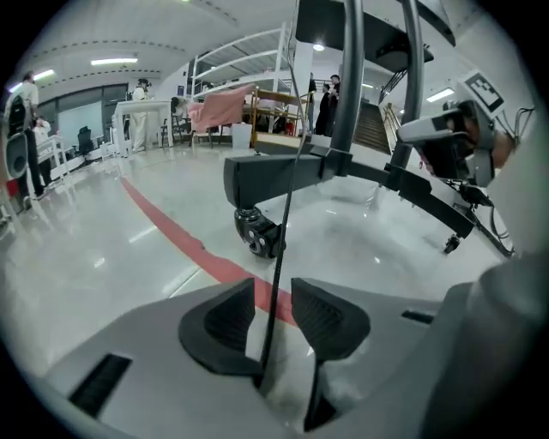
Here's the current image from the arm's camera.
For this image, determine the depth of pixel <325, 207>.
It's about 31.9 cm away.
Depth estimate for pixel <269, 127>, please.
Roughly 157.4 cm from the viewpoint.
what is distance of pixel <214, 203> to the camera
I'd say 27.6 cm.
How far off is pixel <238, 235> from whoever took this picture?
Its depth is about 20.3 cm.
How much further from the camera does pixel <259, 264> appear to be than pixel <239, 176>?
It's 5.1 cm farther away.
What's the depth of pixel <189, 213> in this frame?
Around 23.7 cm.
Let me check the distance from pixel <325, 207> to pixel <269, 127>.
Around 177.8 cm, point to point.
